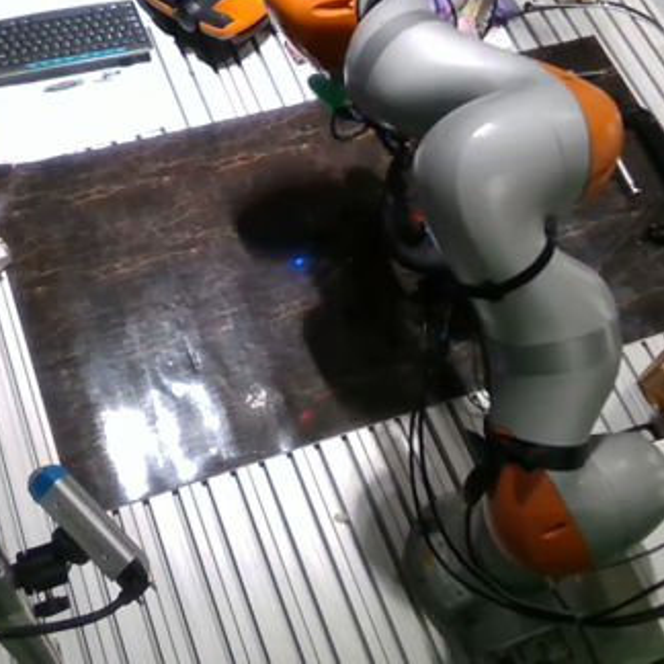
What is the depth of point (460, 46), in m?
0.997
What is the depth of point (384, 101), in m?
1.027
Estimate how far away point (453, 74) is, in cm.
98.8
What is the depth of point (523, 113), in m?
0.884
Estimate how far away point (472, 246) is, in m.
0.899
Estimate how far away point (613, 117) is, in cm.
91.0
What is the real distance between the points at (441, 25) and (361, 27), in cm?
9.2
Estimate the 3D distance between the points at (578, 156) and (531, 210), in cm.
6.7
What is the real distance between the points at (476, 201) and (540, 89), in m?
0.137
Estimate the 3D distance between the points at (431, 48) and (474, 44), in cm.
4.6
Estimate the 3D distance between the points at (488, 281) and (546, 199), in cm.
9.5
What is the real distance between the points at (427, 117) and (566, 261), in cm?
22.3
